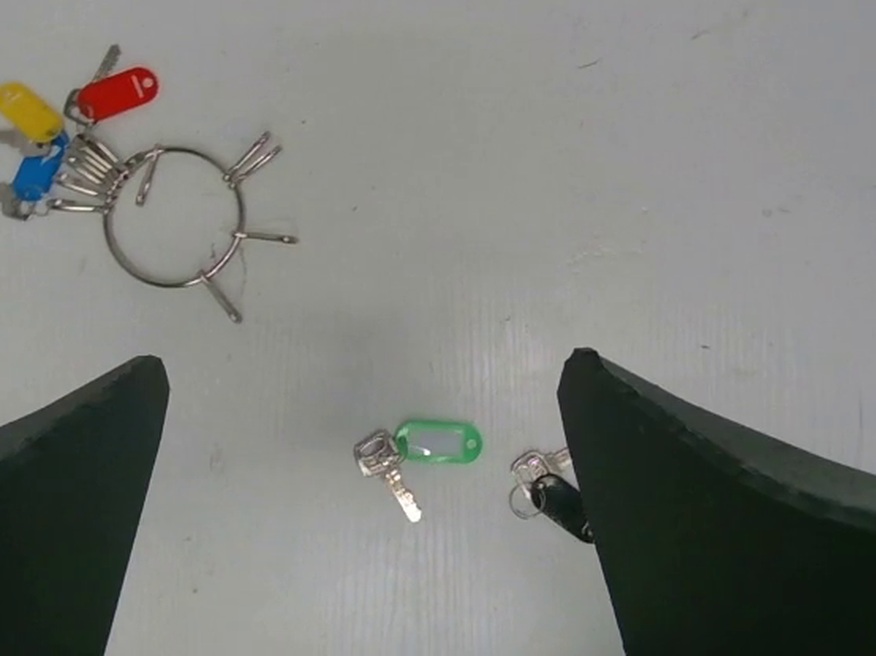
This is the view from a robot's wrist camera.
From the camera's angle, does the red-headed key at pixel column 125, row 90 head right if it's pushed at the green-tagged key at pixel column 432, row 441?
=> Yes
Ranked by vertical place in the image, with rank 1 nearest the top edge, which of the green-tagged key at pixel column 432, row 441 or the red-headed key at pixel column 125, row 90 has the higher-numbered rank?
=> The green-tagged key
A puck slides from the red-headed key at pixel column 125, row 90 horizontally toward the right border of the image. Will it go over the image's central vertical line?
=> Yes
